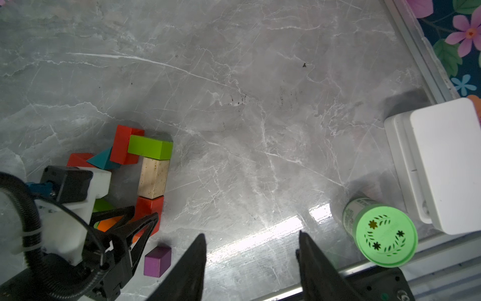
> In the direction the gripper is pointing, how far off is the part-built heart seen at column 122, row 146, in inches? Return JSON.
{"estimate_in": 7.6}
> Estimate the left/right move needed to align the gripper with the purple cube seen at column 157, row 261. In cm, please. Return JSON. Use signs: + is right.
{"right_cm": -14.4}
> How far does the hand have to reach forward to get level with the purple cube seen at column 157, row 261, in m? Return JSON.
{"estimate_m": 0.104}
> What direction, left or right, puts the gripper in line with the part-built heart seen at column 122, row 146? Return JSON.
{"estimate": "left"}
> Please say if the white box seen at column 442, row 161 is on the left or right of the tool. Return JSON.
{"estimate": "right"}
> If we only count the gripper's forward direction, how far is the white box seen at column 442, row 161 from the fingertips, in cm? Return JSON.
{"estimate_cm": 11.2}
